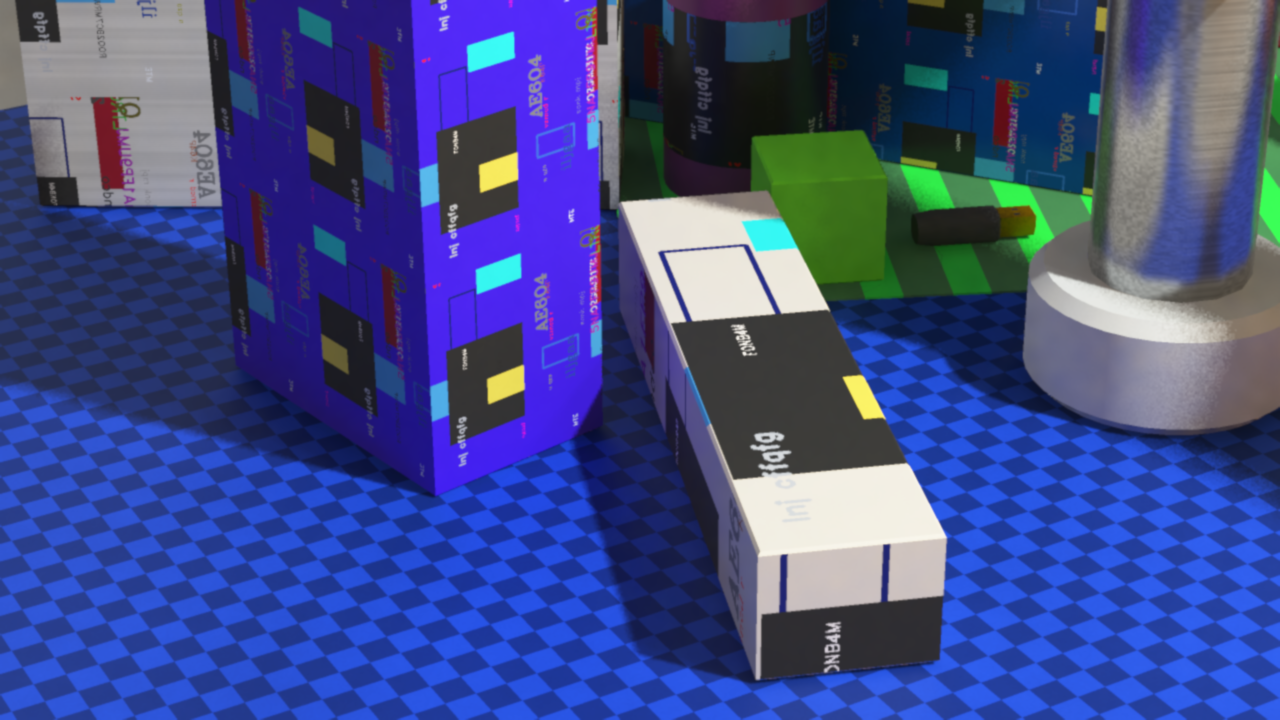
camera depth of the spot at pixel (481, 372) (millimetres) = 725
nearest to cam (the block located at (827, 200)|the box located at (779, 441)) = box
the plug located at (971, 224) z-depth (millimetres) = 858
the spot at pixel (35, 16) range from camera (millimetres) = 861
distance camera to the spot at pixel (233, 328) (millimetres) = 790
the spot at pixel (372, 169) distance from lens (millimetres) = 703
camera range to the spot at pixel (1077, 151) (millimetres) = 889
